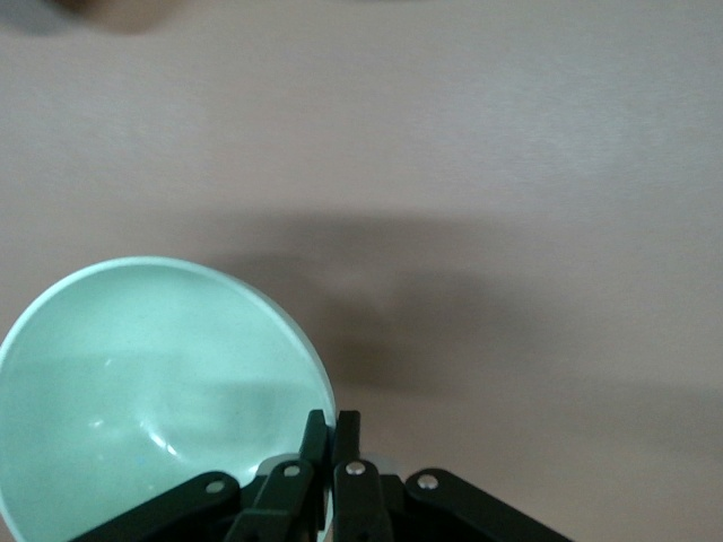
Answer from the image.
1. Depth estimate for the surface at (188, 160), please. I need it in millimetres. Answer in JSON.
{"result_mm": 267}
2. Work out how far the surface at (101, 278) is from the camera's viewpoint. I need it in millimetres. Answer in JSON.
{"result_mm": 160}
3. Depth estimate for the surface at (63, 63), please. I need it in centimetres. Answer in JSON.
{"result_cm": 27.3}
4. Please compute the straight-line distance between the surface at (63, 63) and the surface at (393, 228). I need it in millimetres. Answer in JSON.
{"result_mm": 233}
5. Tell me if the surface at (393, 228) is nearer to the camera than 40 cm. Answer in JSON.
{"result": true}
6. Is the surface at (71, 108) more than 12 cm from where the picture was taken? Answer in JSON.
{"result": true}
